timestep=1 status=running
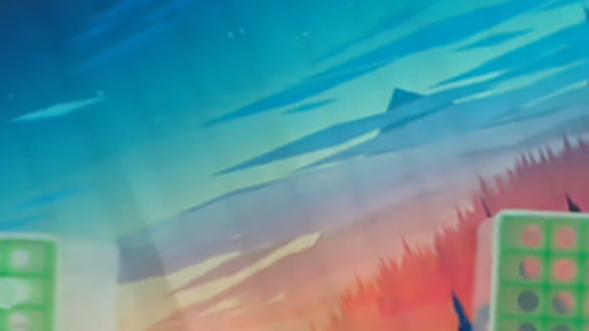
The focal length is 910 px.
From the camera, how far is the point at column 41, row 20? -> Around 64.1 centimetres.
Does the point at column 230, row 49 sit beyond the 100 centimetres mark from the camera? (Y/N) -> N.
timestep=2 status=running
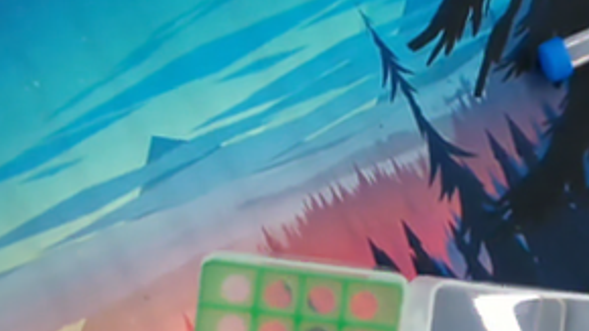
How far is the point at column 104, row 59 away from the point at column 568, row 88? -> Around 25.7 centimetres.
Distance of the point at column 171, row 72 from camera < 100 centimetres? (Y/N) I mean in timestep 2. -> Y.
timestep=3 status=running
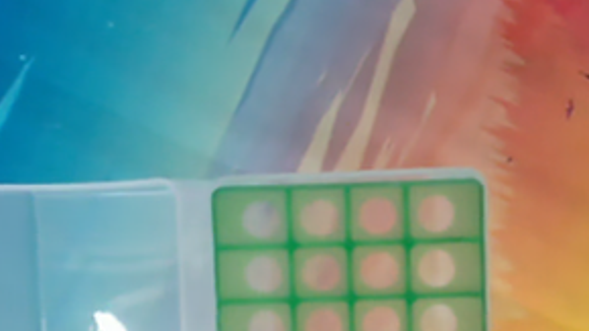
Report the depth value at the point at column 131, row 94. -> Around 42.1 centimetres.
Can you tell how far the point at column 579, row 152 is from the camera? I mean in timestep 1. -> Around 60.1 centimetres.
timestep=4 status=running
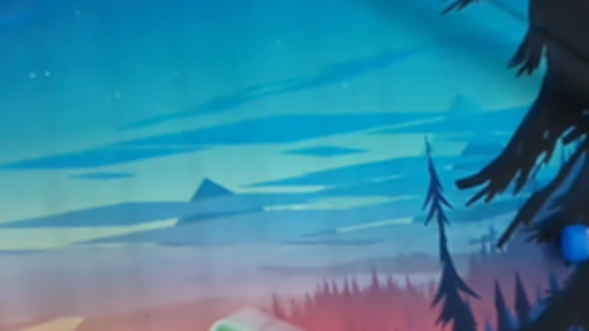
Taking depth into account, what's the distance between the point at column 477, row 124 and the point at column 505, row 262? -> Around 8.5 centimetres.
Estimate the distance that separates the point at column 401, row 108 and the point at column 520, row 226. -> Around 10.2 centimetres.
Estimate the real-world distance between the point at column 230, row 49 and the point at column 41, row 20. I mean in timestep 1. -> Around 12.9 centimetres.
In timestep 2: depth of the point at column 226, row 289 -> Around 37.8 centimetres.
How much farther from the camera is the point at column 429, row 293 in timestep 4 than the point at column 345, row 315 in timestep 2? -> 17.6 centimetres.
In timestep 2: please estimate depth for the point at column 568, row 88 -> Around 49.6 centimetres.
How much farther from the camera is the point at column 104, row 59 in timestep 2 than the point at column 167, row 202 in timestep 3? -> 10.8 centimetres.
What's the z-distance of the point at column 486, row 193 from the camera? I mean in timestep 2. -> Around 49.8 centimetres.
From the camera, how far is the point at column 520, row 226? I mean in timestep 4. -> Around 54.6 centimetres.
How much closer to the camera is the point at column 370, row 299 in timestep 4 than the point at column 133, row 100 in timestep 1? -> 8.4 centimetres.
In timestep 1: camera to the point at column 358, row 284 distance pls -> Around 60.8 centimetres.
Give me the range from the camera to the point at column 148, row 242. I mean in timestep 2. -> Around 51.9 centimetres.
